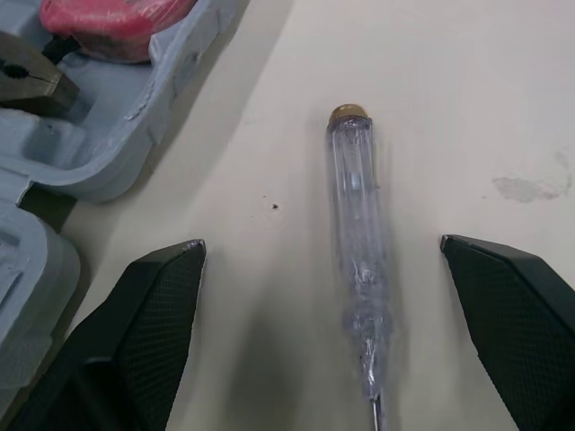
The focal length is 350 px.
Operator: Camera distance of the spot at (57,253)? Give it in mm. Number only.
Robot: 94
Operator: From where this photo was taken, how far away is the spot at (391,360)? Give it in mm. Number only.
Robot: 94
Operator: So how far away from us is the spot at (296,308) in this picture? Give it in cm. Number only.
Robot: 10.2
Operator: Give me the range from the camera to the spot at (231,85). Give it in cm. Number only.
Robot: 13.5
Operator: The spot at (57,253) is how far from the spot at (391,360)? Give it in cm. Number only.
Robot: 9.4
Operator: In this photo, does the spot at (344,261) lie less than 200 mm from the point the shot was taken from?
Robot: yes
